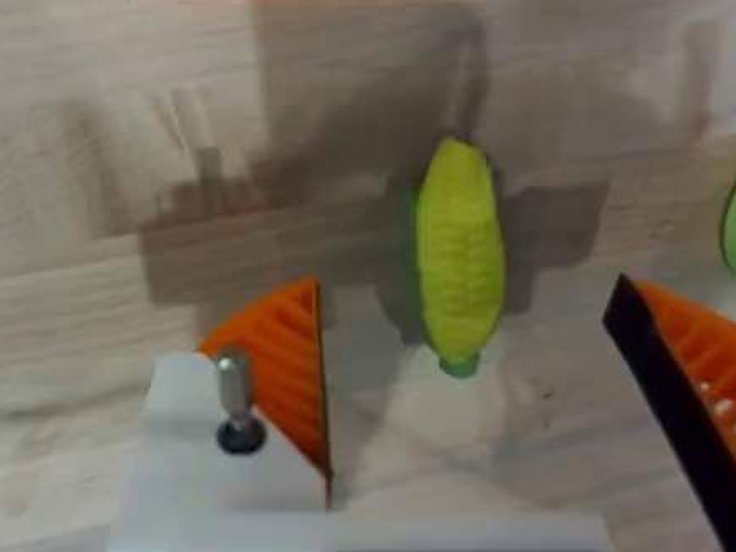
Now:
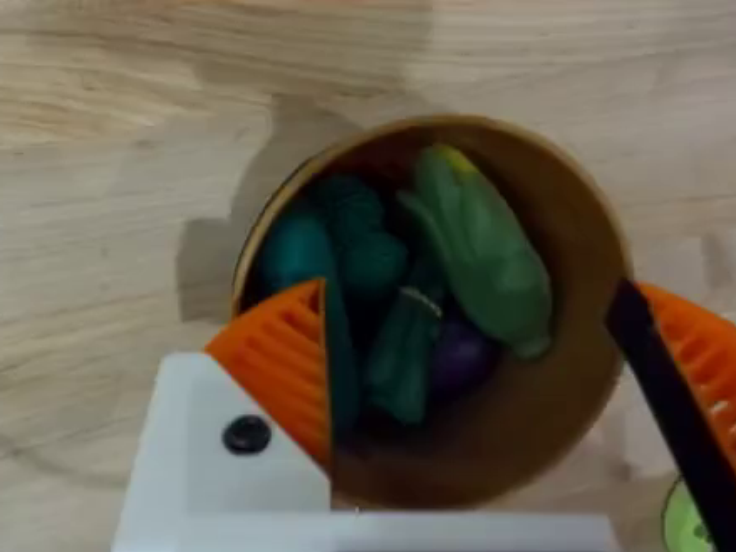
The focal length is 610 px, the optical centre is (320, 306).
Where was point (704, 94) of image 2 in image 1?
out of view
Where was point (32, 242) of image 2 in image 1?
out of view
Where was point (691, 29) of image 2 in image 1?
out of view
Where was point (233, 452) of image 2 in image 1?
on the gripper
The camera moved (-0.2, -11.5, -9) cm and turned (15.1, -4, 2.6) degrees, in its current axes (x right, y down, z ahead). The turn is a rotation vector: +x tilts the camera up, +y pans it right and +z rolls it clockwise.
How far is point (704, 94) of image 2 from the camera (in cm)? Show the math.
Match in image 1: out of view, so can't triangulate
Estimated depth ≈ 28.8 cm
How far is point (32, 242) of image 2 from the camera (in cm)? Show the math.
Match in image 1: out of view, so can't triangulate
Estimated depth ≈ 24.4 cm
